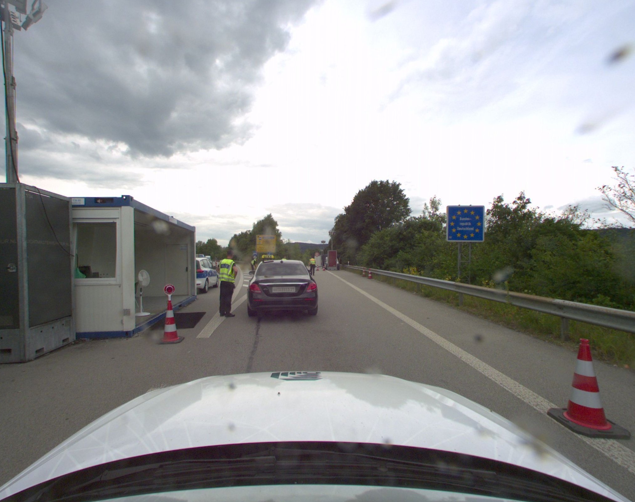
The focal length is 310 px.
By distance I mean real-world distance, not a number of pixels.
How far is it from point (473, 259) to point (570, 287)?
655 centimetres

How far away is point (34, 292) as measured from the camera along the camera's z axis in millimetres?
4472

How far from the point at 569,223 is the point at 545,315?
7.19 m

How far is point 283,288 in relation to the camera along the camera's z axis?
7244mm

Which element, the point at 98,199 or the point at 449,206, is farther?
the point at 449,206

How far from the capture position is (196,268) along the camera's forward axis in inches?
463

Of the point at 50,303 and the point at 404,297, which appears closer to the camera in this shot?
the point at 50,303

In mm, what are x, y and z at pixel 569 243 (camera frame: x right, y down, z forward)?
(7700, -211, 10118)

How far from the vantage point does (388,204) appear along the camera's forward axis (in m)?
41.3

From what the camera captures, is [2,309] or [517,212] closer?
[2,309]

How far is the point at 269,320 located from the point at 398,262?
1866 cm

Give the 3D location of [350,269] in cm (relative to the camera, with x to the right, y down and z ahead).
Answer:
(404, 232, 3912)

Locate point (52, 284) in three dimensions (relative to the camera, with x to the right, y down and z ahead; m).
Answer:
(-4.62, 0.57, 4.92)

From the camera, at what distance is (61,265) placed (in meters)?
5.25

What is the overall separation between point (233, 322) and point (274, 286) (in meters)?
1.39

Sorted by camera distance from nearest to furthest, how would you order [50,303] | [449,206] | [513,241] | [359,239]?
[50,303], [513,241], [449,206], [359,239]

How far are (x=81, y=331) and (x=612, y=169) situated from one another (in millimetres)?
14512

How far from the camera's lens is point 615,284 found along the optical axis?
354 inches

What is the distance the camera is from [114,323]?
5709 millimetres

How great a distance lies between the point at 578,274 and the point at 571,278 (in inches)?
6.8

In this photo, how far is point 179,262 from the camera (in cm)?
1155

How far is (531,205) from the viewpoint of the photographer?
49.0 ft

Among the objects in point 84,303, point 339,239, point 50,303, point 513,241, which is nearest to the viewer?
point 50,303
